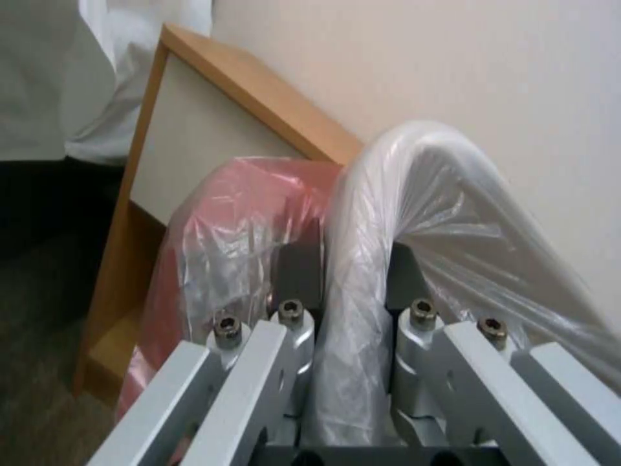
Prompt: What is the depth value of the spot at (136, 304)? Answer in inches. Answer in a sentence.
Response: The spot at (136, 304) appears at a camera distance of 20.6 inches.

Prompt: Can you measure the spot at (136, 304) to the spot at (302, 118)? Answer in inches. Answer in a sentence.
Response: Measured point to point, the spot at (136, 304) and the spot at (302, 118) are 14.2 inches apart.

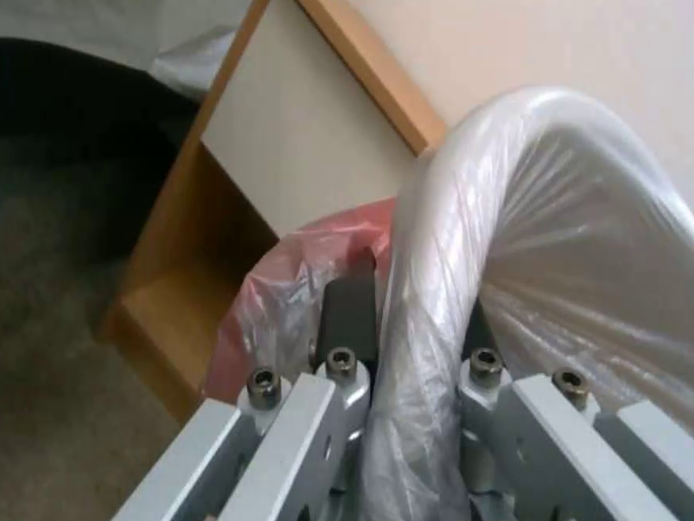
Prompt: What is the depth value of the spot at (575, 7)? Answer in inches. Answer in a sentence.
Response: The spot at (575, 7) appears at a camera distance of 22.1 inches.

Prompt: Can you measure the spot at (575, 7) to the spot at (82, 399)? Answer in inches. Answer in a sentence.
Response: Measured point to point, the spot at (575, 7) and the spot at (82, 399) are 30.5 inches apart.

